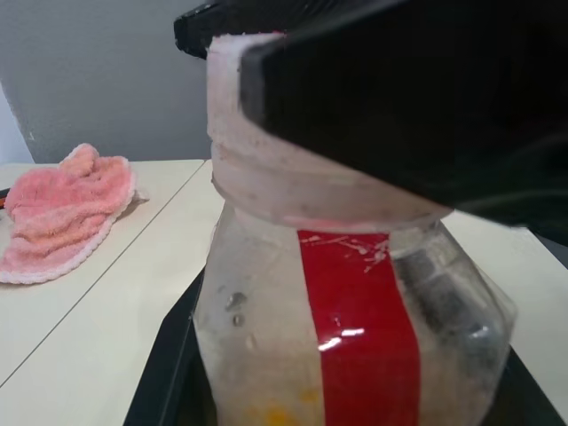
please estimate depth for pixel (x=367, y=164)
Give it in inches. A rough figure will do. 2
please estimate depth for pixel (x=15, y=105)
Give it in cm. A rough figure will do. 65
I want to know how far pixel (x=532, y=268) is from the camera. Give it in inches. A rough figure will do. 11
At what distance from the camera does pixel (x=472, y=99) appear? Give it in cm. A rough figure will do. 4
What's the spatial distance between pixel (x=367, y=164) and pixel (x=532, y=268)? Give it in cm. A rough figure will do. 29
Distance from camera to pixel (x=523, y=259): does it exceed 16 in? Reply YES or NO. NO
